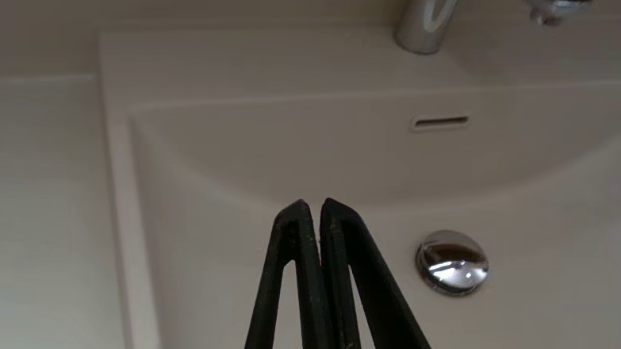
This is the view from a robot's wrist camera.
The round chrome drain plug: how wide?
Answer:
About 0.066 meters.
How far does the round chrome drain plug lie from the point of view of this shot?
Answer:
About 0.497 meters.
